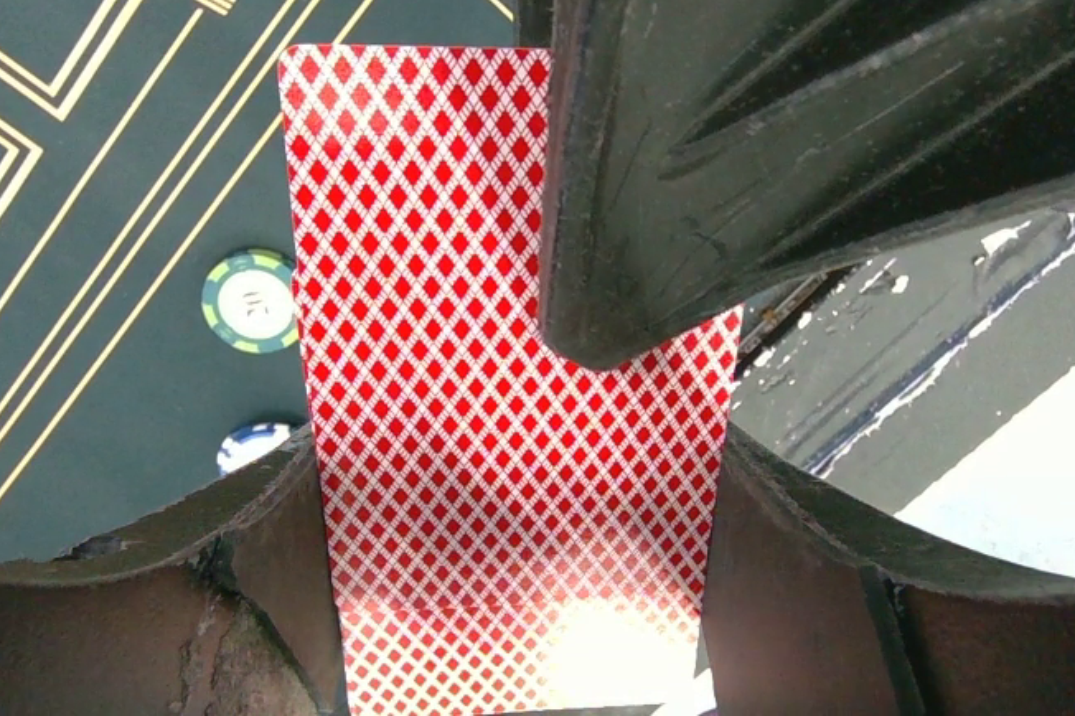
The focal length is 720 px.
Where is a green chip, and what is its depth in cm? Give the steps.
Location: (248, 299)
Edge pixels: (244, 250), (253, 352)
Apparent size = √((253 - 244)² + (352 - 250)²) = 102 px
Real size ≈ 4.0 cm
Depth = focal length · real size / apparent size = 720 · 4.0 / 102 = 28.2 cm
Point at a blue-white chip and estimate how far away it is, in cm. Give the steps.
Location: (243, 439)
Edge pixels: (217, 459), (288, 424)
Apparent size = √((288 - 217)² + (459 - 424)²) = 79 px
Real size ≈ 3.4 cm
Depth = focal length · real size / apparent size = 720 · 3.4 / 79 = 31.0 cm
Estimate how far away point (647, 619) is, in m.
0.121
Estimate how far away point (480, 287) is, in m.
0.097
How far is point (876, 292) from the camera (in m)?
0.304
